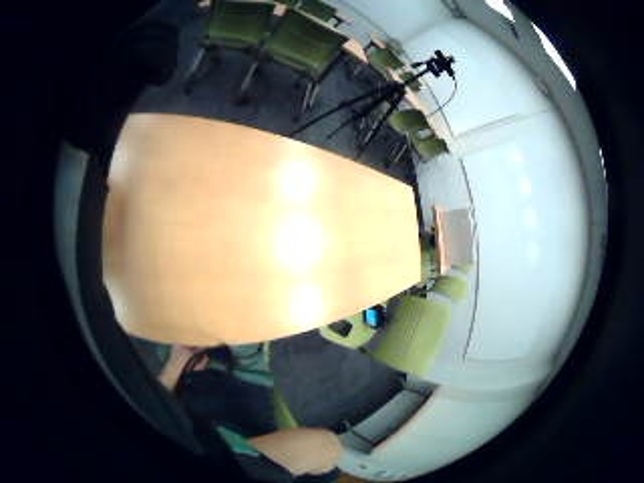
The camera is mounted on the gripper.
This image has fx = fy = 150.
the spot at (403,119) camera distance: 1.12 metres
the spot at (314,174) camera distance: 0.36 metres
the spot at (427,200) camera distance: 2.21 metres
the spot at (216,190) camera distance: 0.23 metres
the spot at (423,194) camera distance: 2.27 metres
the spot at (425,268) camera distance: 1.38 metres
